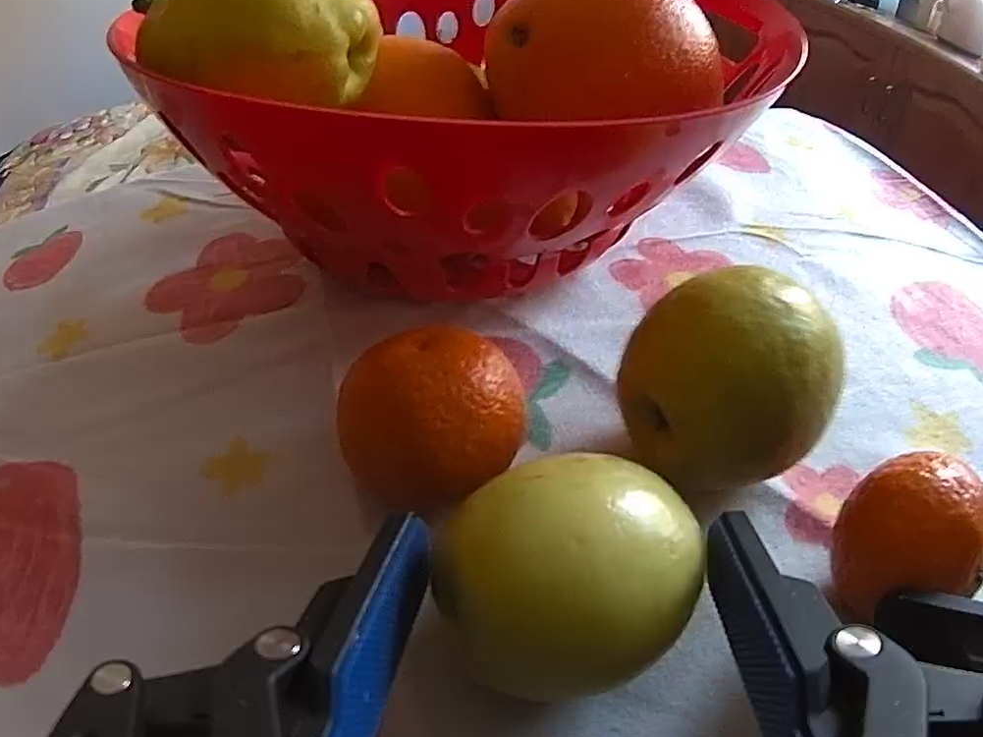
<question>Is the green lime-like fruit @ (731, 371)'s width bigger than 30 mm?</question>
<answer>yes</answer>
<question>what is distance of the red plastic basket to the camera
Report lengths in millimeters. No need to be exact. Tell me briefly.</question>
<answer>I'd say 135 mm.</answer>
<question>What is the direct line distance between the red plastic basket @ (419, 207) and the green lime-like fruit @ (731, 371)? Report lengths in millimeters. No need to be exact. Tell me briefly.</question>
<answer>About 81 mm.</answer>
